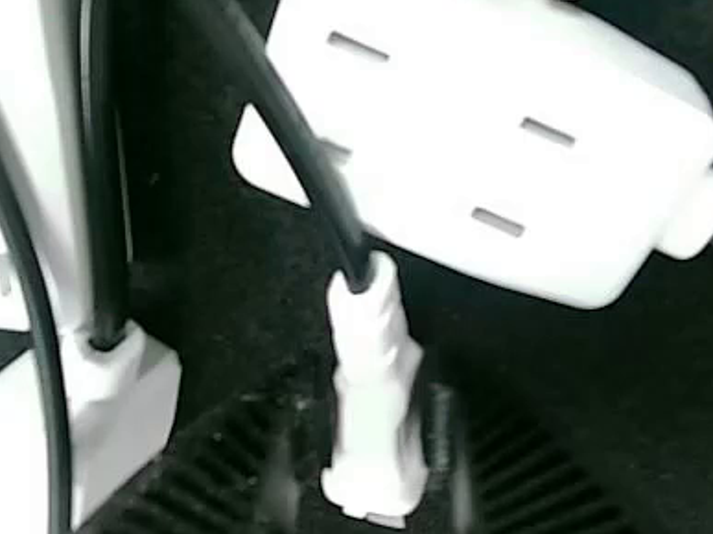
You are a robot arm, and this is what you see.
Looking at the point at [540, 48] and the point at [212, 115], the one further back is the point at [212, 115].
Going straight from the point at [212, 115] to the point at [468, 166] covers 4.0 cm.
From where the picture was taken, the point at [133, 85] is about 11.9 cm away.
The white outlet socket block at [494, 177] sits 10.0 cm from the camera.
The point at [468, 166] appears at a camera distance of 10.0 cm.
In camera coordinates, the point at [575, 216] has a depth of 10.1 cm.
